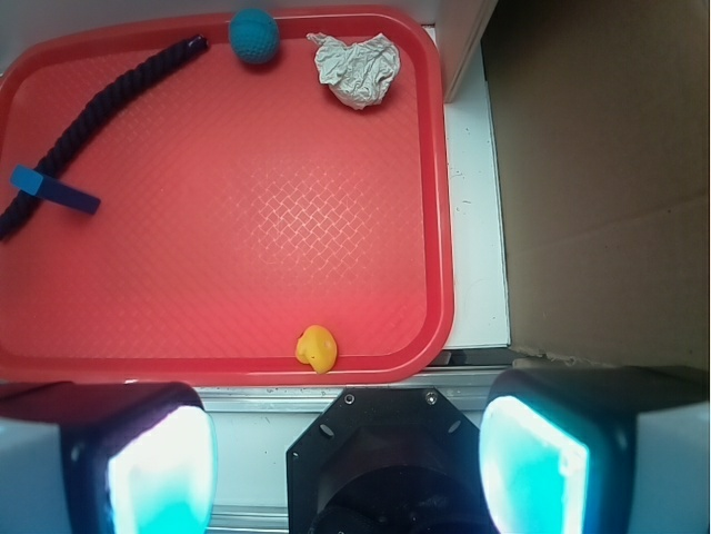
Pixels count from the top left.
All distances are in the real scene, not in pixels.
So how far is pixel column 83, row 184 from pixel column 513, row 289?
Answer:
14 inches
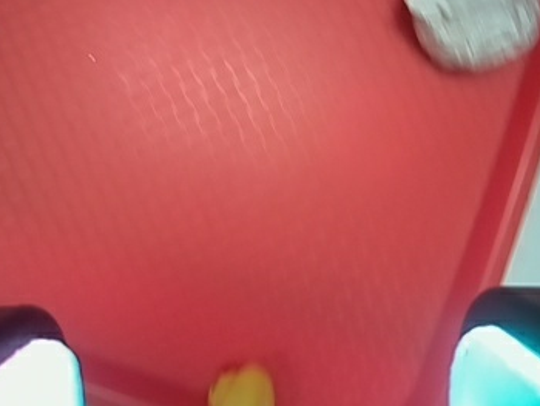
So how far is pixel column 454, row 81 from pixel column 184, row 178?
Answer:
6 inches
